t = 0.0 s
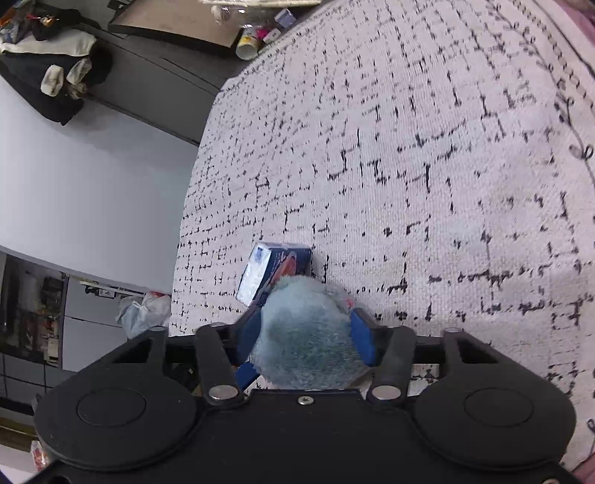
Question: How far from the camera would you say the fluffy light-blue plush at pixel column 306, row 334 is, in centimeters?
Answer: 14.6

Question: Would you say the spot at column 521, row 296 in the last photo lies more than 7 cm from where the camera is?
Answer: yes

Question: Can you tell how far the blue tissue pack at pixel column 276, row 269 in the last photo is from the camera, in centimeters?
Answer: 21.3

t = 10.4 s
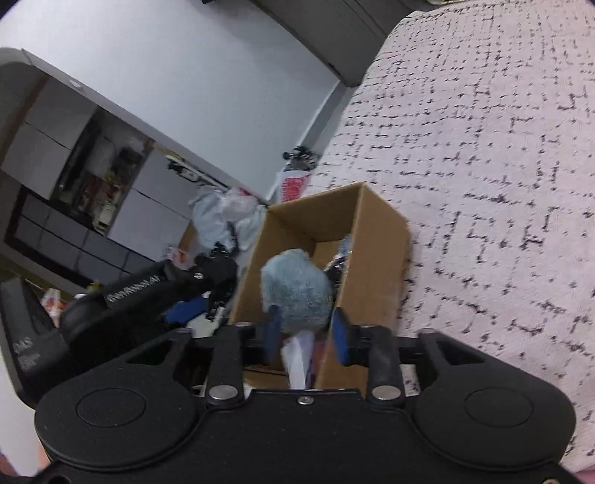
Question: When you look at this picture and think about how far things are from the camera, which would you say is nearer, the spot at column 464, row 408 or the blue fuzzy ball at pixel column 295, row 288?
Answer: spot at column 464, row 408

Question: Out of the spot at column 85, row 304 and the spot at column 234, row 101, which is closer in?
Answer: spot at column 85, row 304

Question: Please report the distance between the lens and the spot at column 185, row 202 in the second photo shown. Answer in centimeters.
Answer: 228.7

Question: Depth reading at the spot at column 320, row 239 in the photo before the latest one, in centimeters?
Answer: 25.0

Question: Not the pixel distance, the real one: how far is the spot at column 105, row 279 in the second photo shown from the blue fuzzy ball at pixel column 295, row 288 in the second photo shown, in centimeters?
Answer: 300.1

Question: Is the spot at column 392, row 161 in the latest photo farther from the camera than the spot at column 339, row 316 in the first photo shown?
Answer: yes

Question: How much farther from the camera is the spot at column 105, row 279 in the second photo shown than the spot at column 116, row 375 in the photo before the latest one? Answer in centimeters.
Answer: 231.7

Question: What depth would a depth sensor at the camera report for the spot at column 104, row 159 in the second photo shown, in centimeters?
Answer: 209.7

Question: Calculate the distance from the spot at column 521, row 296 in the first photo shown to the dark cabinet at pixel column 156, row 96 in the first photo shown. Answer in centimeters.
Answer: 157.7

